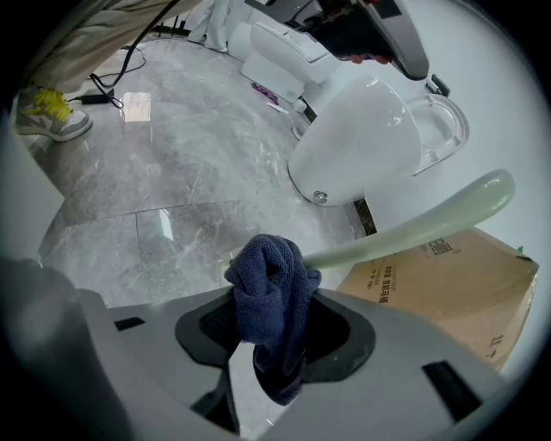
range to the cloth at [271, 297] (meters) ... 0.074
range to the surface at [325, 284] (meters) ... 0.429
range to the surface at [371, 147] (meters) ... 0.271
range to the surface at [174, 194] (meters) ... 0.231
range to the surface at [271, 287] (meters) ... 0.079
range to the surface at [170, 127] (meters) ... 0.253
